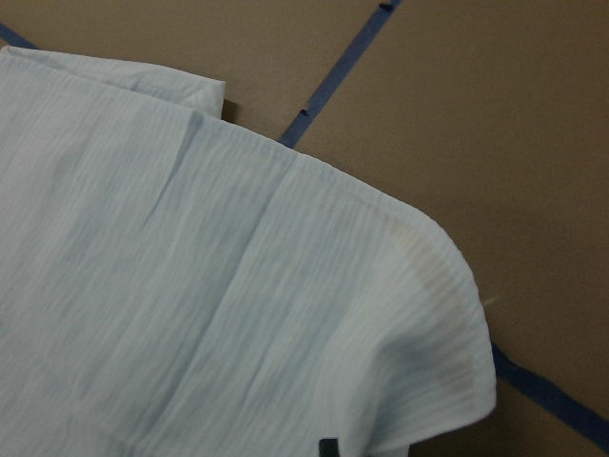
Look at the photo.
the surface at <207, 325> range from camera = 8 inches.
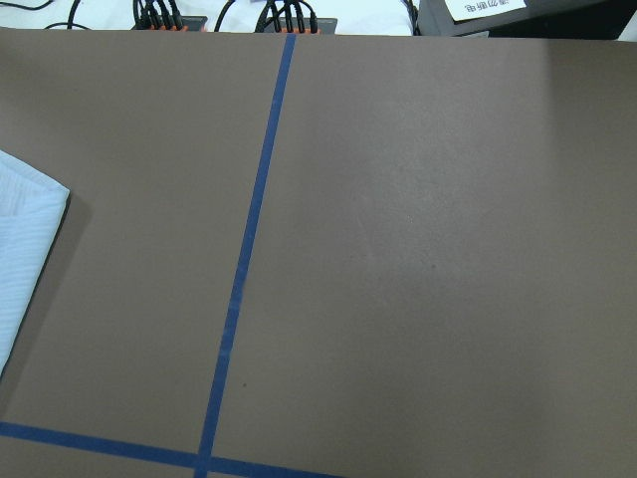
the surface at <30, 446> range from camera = 14 inches.
